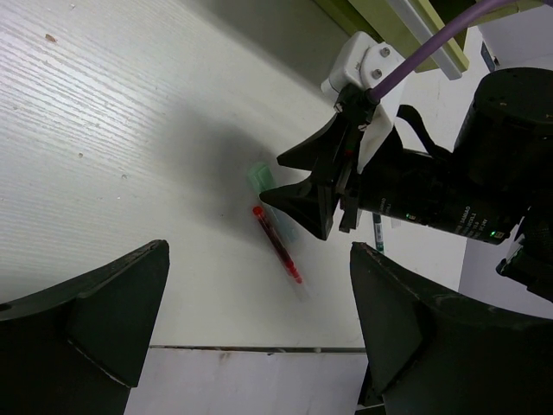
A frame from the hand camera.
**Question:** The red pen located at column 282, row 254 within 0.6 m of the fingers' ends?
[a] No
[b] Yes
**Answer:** [b] Yes

